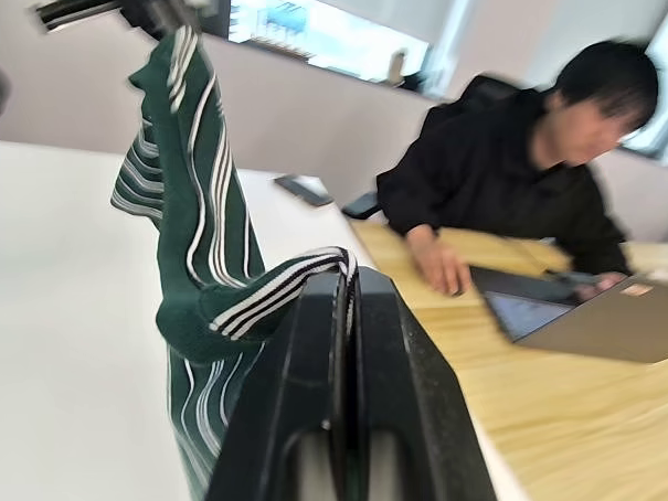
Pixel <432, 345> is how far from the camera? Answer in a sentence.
Along the camera's viewing axis, pixel <432, 345> is 6.4 centimeters out.
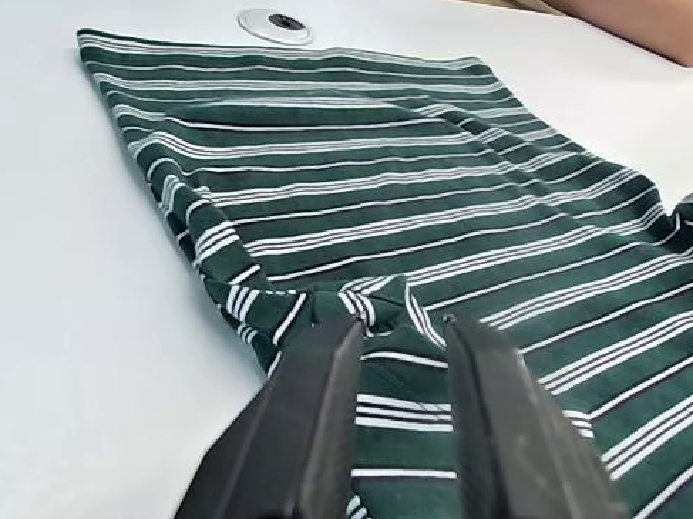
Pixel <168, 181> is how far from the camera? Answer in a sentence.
Along the camera's viewing axis, pixel <168, 181> is 20.1 centimeters out.
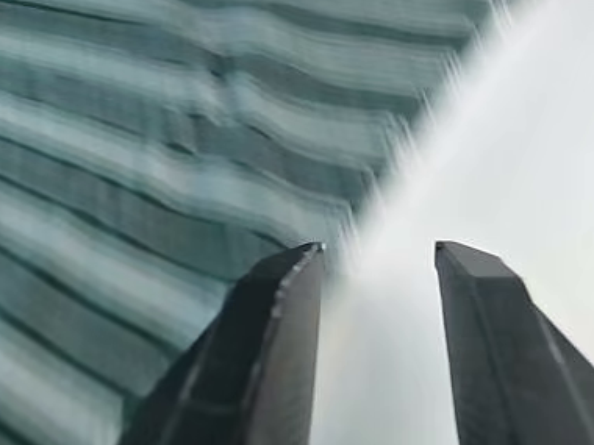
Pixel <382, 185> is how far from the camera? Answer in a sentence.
Along the camera's viewing axis, pixel <382, 185> is 15.5 centimeters out.
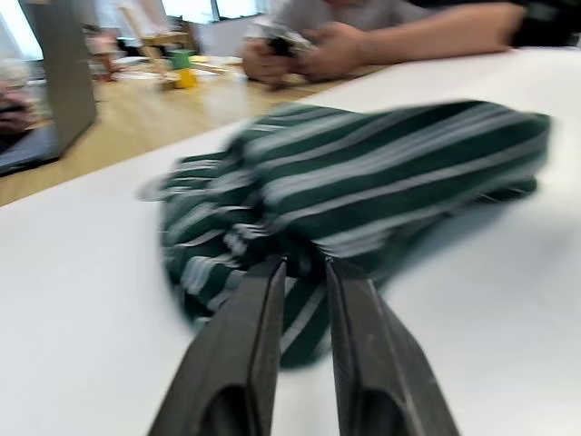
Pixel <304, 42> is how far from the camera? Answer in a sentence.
Along the camera's viewing axis, pixel <304, 42> is 53.6 centimeters out.
